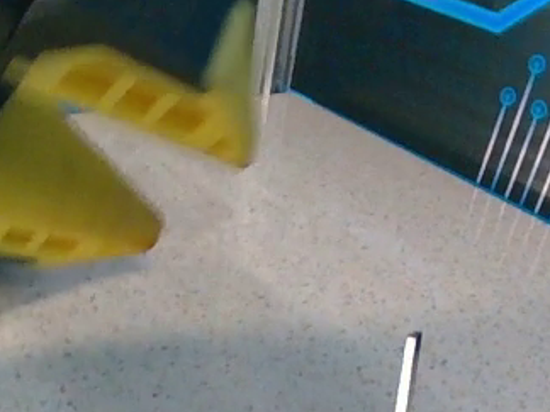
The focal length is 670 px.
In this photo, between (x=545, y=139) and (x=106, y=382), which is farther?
(x=545, y=139)

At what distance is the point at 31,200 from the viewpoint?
19.2 cm

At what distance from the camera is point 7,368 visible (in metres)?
0.346

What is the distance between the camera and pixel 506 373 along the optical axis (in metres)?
0.394

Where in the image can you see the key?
(404, 394)

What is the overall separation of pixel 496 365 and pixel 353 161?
314 mm

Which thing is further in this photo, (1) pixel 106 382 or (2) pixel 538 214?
(2) pixel 538 214

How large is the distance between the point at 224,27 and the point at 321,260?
335 mm

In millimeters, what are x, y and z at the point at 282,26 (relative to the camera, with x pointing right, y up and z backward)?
(13, 218, -853)

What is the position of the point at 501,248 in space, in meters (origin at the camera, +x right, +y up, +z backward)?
(0.194, -0.035, -0.550)

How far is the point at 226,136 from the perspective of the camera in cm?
17.5

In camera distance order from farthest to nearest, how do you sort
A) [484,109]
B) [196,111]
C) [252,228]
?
[484,109]
[252,228]
[196,111]

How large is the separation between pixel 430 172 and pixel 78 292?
39.3cm

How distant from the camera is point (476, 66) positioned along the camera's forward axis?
68.9 centimetres

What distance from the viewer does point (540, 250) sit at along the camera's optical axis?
0.559 m

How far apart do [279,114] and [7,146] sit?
22.96 inches

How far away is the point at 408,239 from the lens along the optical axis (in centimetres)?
53.7

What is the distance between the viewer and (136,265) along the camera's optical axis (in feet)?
1.466
